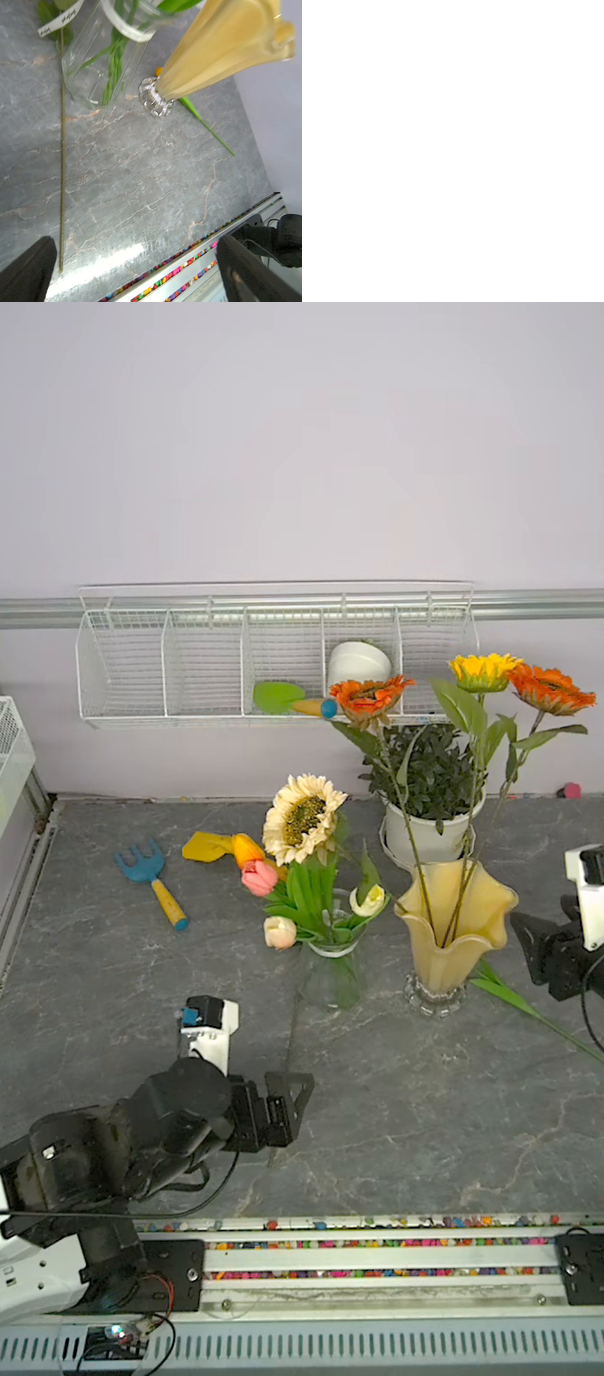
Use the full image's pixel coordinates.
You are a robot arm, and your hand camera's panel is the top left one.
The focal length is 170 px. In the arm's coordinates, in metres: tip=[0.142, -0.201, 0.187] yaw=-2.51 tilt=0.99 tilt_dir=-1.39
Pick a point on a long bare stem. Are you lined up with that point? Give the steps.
Long bare stem: at (63, 157)
Where the gripper would land if it went straight down: (63, 231)
Error right in the picture ~ -0.013 m
Error up in the picture ~ 0.095 m
Picture right, in the arm's axes = (cos(yaw), sin(yaw)) = (cos(-2.51), sin(-2.51)) = (-0.807, -0.590)
Picture up, in the arm's axes = (-sin(yaw), cos(yaw)) = (0.590, -0.807)
Move = error right * picture right + error up * picture up = -0.013 * (-0.807, -0.590) + 0.095 * (0.590, -0.807) = (0.067, -0.069) m
Goal = tip + move = (0.142, -0.201) + (0.067, -0.069) = (0.209, -0.270) m
Length of the move = sqrt(0.067**2 + (-0.069)**2) = 0.096 m
Lined up (within 0.02 m)? 0.096 >= 0.02, so no
